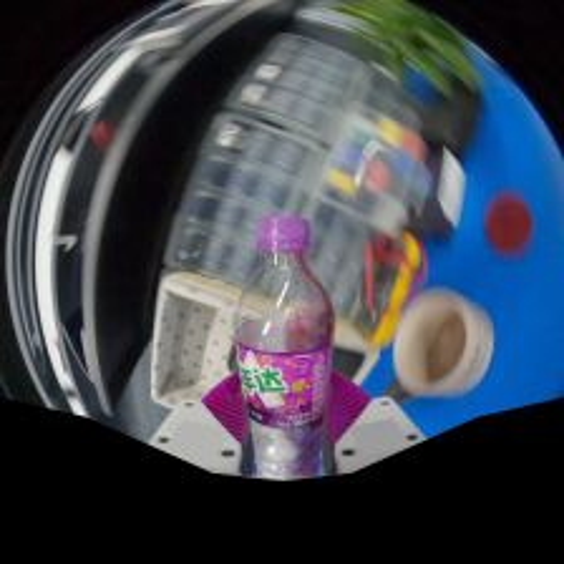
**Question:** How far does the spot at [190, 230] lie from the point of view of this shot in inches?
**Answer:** 12.8 inches

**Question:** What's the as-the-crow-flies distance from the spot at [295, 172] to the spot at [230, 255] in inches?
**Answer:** 6.8 inches

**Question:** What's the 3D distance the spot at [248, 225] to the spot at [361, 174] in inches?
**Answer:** 7.6 inches

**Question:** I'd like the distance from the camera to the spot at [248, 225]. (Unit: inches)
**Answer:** 13.4 inches

